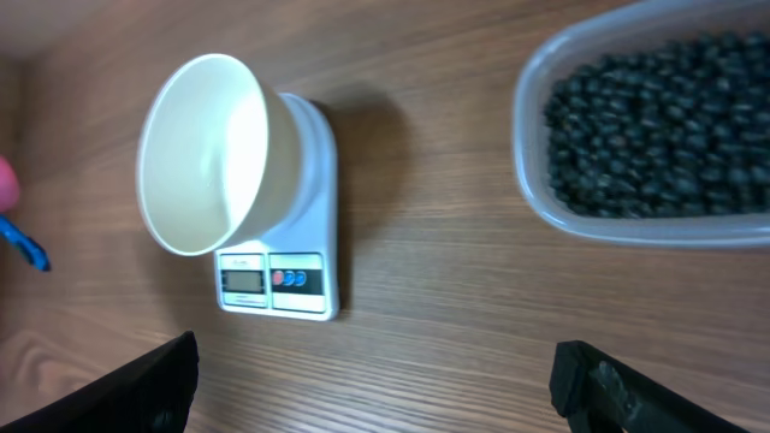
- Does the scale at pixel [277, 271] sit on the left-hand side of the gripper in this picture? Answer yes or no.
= yes
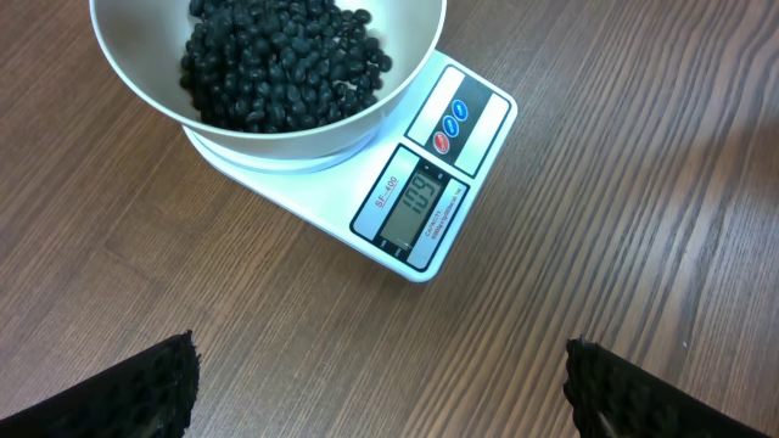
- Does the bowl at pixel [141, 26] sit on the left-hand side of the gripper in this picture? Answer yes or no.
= yes
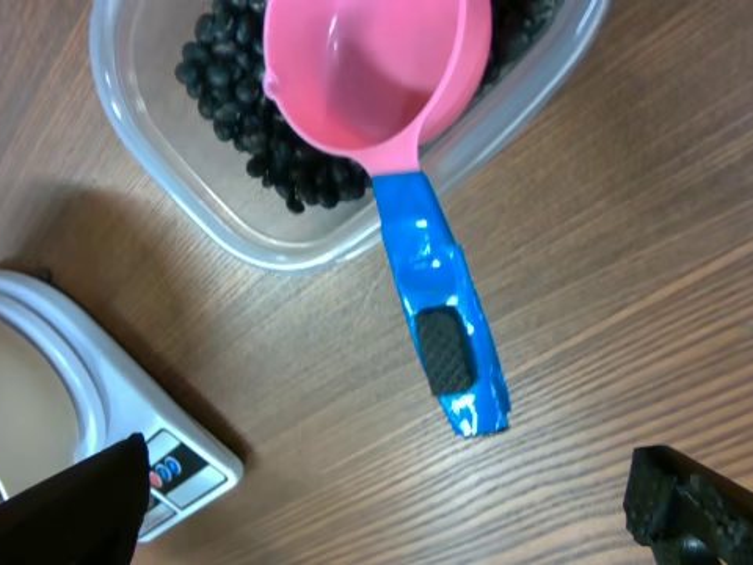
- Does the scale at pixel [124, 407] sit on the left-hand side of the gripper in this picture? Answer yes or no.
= yes
